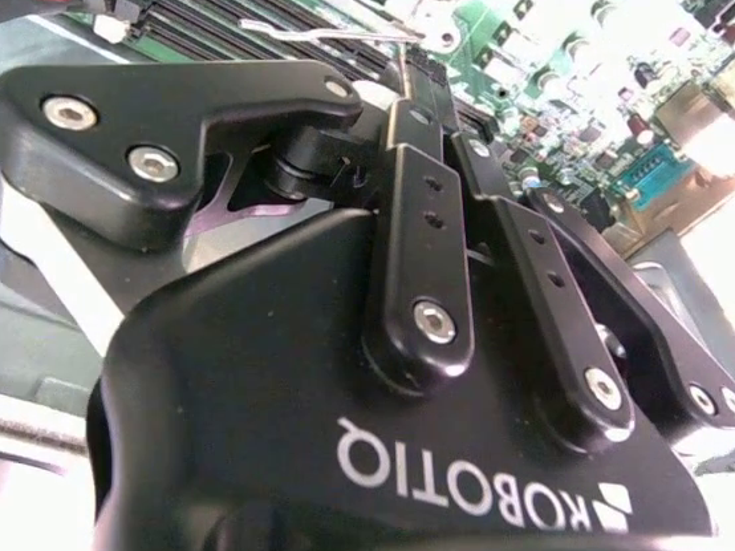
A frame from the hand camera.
Measured from the camera, point <496, 405> is 7 centimeters away.
Relative to the camera, point <392, 125> sits at a depth of 10 centimeters.
Measured from the camera, point <585, 491> is 6 centimeters away.
In this image, the depth of point <719, 371> is roughly 9 centimeters.
The estimated depth of point <166, 287> from the camera is 6 centimeters.
